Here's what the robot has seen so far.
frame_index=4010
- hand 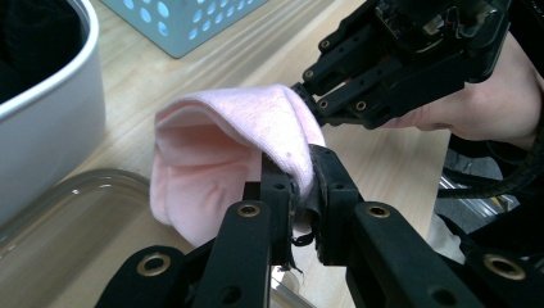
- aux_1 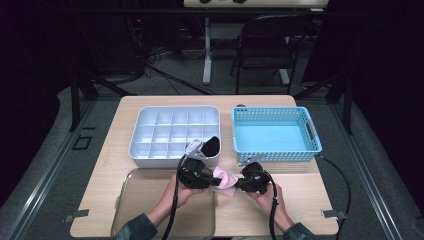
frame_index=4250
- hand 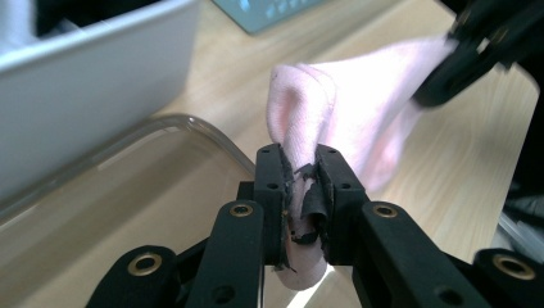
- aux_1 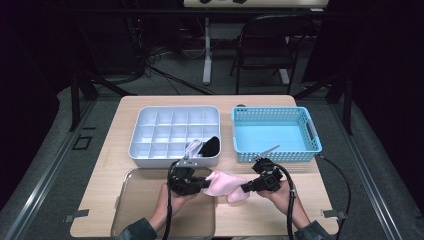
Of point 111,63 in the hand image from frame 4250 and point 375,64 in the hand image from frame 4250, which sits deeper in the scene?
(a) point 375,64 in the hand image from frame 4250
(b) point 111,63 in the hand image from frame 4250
(a) point 375,64 in the hand image from frame 4250

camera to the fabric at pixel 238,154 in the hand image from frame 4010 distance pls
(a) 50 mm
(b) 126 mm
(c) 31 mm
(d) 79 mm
(b) 126 mm

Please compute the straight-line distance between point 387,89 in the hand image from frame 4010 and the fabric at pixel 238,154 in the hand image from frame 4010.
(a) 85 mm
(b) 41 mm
(a) 85 mm

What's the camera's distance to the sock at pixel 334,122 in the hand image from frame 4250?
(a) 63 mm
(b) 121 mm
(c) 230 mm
(b) 121 mm

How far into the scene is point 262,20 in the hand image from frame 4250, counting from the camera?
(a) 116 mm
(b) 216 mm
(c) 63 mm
(b) 216 mm

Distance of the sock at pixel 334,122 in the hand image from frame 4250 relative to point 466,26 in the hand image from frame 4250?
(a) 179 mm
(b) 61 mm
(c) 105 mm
(c) 105 mm

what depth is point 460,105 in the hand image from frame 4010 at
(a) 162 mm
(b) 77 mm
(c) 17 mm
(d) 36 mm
(a) 162 mm

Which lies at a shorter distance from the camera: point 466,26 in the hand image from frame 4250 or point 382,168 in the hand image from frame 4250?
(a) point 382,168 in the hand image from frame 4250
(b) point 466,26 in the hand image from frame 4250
(b) point 466,26 in the hand image from frame 4250

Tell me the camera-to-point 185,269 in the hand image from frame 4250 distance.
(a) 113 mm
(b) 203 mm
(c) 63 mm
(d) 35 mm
(c) 63 mm

